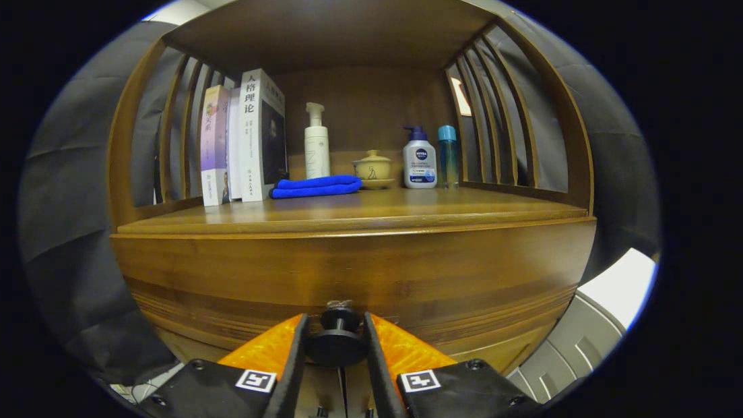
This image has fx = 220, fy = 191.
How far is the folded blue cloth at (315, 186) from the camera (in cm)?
33.0
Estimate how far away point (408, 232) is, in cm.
13.3
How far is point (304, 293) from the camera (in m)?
0.15
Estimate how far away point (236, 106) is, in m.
0.28
